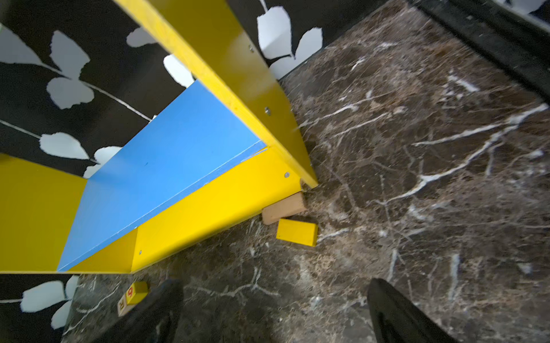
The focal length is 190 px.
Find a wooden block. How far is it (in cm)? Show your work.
Location: (287, 207)
Opposite edges: (262, 217), (304, 200)
Size in pixels = √((304 − 262)² + (217 − 200)²) = 45 px
True size ≈ 7.7 cm
Depth = focal length × true size ÷ size in pixels = 190 × 7.7 ÷ 45 = 32.5 cm
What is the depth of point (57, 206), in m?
0.411
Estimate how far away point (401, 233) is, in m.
0.228
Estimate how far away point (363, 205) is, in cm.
26.0
